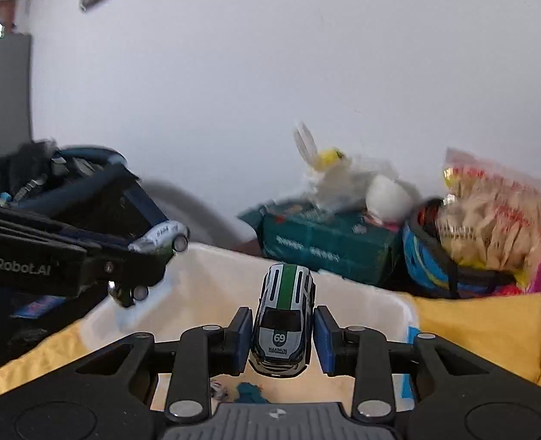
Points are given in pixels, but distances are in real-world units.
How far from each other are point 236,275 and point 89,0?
145.4 cm

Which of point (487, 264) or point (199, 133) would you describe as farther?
point (199, 133)

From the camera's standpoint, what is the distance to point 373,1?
52.2cm

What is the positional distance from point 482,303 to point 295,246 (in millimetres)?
338

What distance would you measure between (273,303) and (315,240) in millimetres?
435

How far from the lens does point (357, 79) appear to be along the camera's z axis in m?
0.604

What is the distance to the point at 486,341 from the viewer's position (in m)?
0.314

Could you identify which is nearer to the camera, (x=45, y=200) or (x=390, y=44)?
(x=45, y=200)

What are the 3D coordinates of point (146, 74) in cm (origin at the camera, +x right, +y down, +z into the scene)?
(-41.0, -48.4, 93.4)

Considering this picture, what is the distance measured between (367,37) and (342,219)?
0.380 meters

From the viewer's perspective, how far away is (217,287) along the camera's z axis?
0.349 m

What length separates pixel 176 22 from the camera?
0.808 m

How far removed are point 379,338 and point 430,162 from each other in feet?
1.901

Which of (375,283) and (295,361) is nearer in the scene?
(295,361)

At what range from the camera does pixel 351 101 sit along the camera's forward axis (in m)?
0.627

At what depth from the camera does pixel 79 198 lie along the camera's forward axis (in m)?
0.520

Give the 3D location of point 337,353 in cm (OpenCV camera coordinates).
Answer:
(2.1, 4.2, 9.4)

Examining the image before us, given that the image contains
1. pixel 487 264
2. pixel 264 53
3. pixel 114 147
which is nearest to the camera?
pixel 487 264

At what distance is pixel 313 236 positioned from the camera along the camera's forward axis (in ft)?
1.837

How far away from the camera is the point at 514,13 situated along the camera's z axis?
36.9cm

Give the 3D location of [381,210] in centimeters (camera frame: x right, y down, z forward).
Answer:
(20.0, -1.8, 55.6)

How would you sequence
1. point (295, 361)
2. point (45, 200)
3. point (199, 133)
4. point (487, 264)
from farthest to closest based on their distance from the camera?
point (199, 133), point (45, 200), point (487, 264), point (295, 361)

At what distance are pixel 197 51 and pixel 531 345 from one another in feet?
3.183
